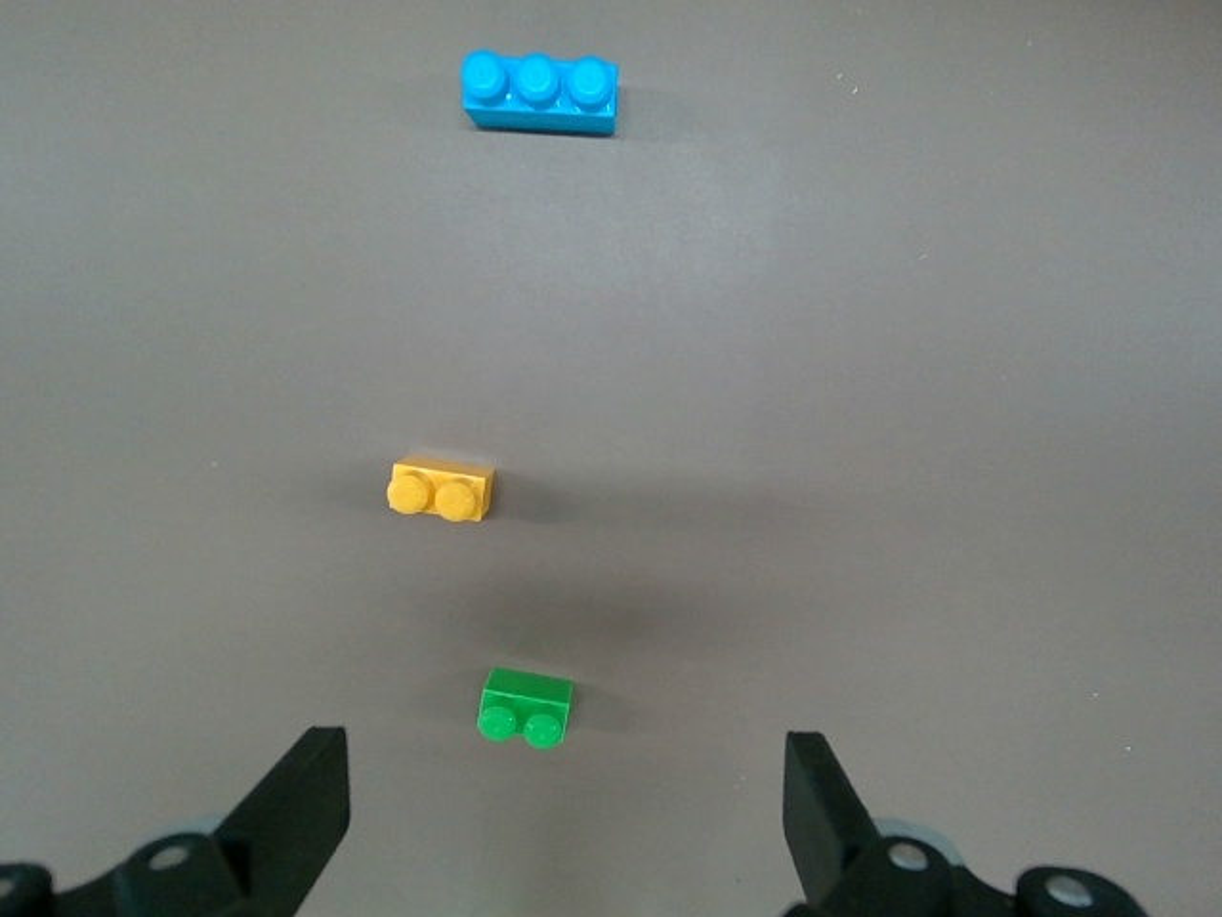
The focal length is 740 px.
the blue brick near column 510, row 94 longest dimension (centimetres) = 9.4
